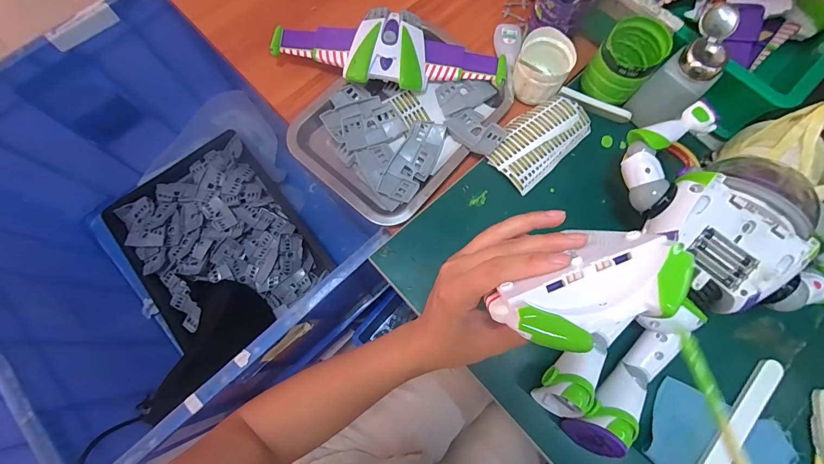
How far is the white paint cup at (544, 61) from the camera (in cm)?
45.9
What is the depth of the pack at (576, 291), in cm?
20.8
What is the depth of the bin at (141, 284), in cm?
78.0
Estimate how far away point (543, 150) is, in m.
0.43
